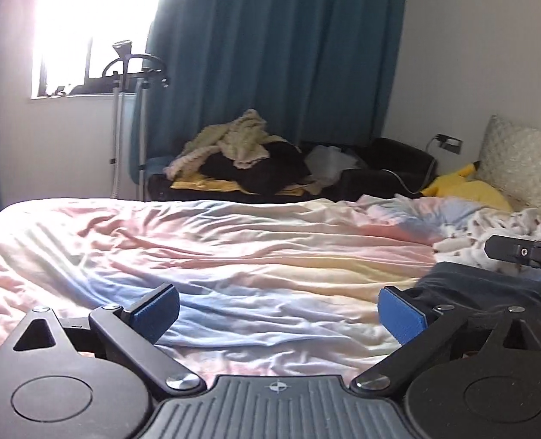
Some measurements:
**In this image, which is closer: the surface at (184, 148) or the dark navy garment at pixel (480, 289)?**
The dark navy garment at pixel (480, 289) is the nearer one.

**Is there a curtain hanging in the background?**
Yes, a blue curtain hangs behind the bed.

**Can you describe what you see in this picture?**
I see a bed with a rumpled, pastel multicoloured sheet, with piles of clothes or fabric around it, a blue curtain and a bright window behind, and black gripper parts in the foreground.

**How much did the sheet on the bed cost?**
I can't tell from a photo.

